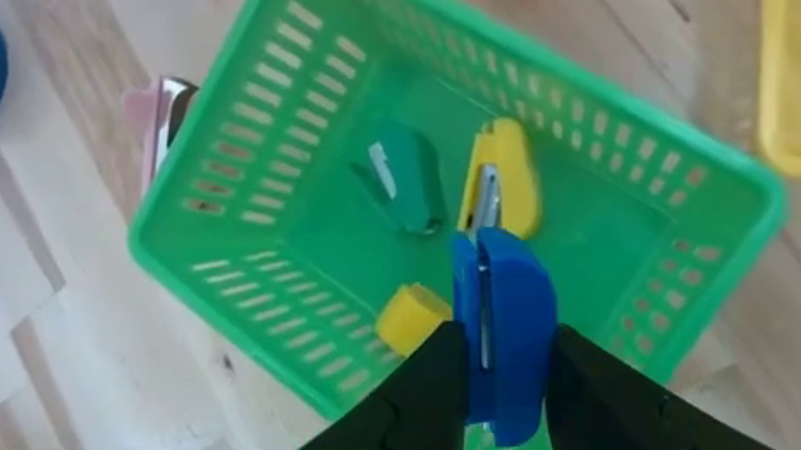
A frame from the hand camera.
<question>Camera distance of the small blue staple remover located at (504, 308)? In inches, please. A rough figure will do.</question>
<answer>4 in</answer>
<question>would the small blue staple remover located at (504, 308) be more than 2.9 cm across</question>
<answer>no</answer>
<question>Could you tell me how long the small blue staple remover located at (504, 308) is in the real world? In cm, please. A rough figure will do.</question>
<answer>4 cm</answer>
